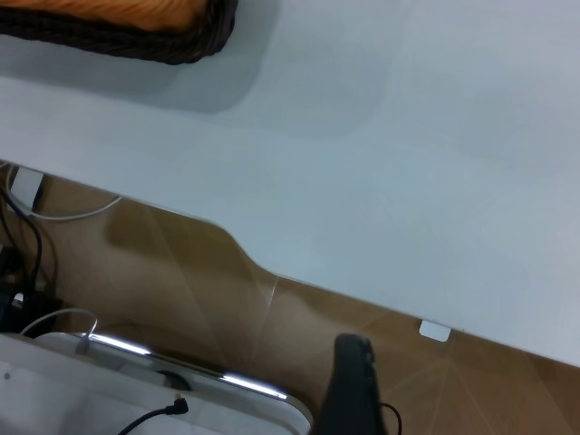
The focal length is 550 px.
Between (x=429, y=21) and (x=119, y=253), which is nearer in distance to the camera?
(x=429, y=21)

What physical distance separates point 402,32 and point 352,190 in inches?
5.30

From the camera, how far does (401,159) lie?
0.43 meters

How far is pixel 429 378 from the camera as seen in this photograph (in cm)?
111.9

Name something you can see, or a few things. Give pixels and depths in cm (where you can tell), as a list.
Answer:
- brown basket (119, 10)
- black basket (146, 41): 37.7 cm
- table (408, 136): 43.5 cm

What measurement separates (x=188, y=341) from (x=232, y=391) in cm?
21.4

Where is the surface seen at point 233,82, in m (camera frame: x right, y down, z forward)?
(-0.042, -0.115, 0.452)

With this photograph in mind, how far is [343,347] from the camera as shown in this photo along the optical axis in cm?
11.6

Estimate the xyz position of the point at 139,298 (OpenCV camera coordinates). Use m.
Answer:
(-0.317, 0.166, 1.203)

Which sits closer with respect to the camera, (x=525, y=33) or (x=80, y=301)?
(x=525, y=33)

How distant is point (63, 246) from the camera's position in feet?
4.07

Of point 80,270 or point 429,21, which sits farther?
point 80,270

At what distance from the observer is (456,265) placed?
420 millimetres

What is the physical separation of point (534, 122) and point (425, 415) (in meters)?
0.83

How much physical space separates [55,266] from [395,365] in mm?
768

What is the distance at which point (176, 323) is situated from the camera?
1.19 metres

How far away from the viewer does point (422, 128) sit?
1.427ft

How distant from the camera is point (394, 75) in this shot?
442mm
